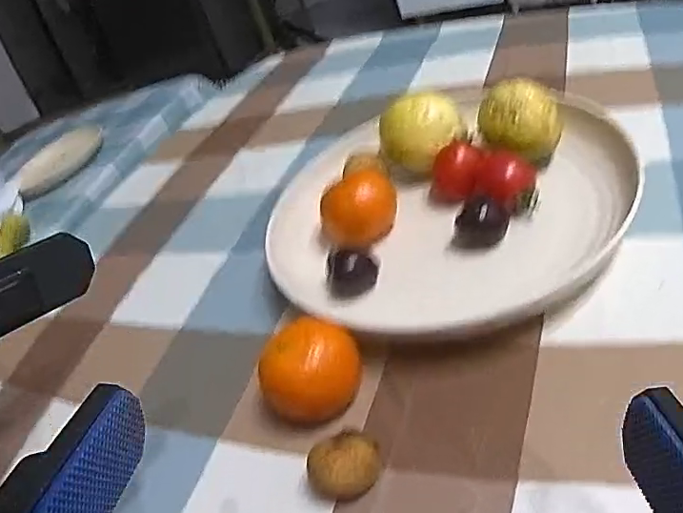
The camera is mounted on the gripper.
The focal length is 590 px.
How wide do my fingers need to spread to hold the orange seen at (311, 362)? No need to be exact.
0.04 m.
the depth at the plate seen at (432, 289)? No need to be exact.
0.28 m.
